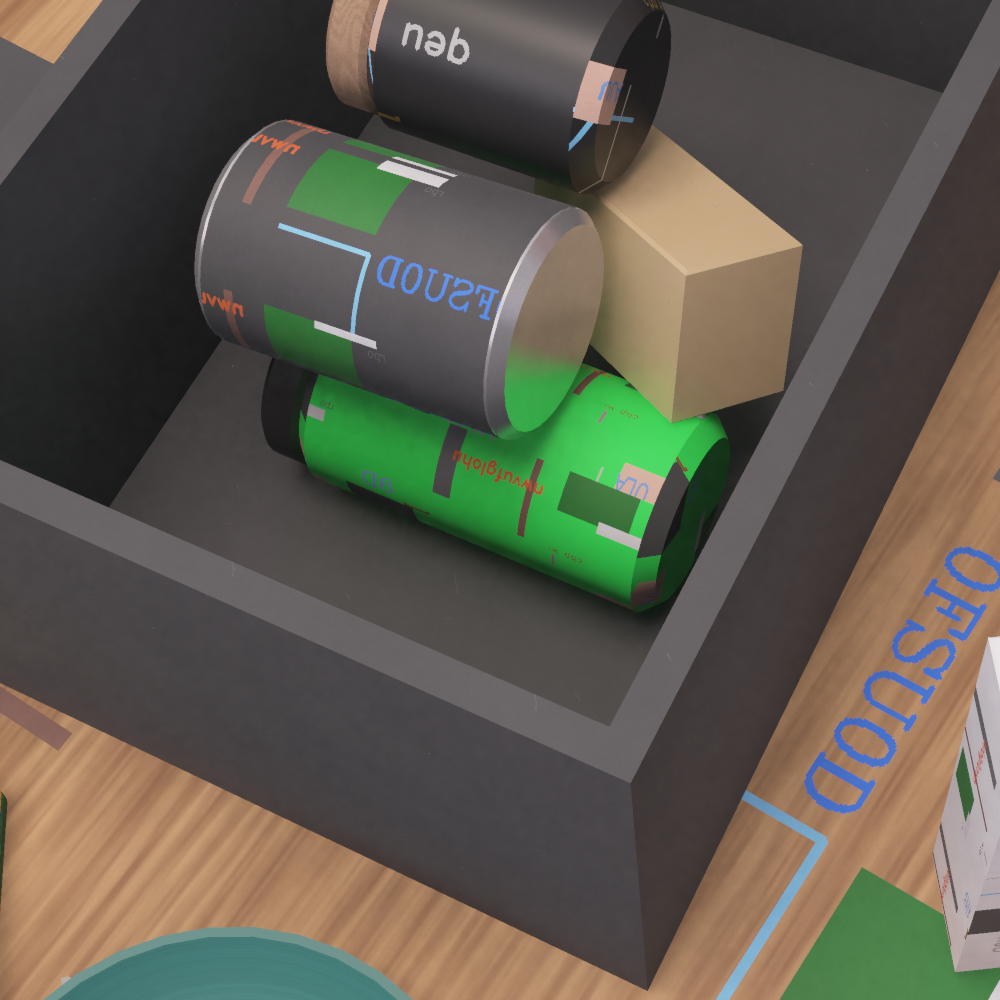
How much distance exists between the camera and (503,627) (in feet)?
2.40

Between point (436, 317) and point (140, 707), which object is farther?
point (140, 707)

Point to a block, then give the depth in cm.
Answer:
(689, 283), 65.4 cm

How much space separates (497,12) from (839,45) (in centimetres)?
22.9

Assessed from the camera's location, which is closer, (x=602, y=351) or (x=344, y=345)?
(x=344, y=345)

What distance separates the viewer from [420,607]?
737mm

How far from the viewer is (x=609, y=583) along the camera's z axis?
69.1 centimetres

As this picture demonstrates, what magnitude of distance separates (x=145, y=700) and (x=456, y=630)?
0.12 m

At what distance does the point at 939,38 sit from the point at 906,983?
0.36 metres

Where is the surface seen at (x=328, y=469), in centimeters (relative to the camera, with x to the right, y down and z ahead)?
(-5.8, -1.0, 72.3)

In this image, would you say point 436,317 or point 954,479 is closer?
point 436,317

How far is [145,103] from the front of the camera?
687mm

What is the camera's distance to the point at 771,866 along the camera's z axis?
68.3 cm

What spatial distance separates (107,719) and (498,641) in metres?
0.13

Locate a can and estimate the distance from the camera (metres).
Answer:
[400,276], 0.632 metres

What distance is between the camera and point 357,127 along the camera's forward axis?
0.84 metres

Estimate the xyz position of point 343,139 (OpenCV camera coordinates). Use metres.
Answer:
(-0.049, -0.113, 0.669)

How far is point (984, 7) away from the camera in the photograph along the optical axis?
0.78 m

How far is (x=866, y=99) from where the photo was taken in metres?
0.83
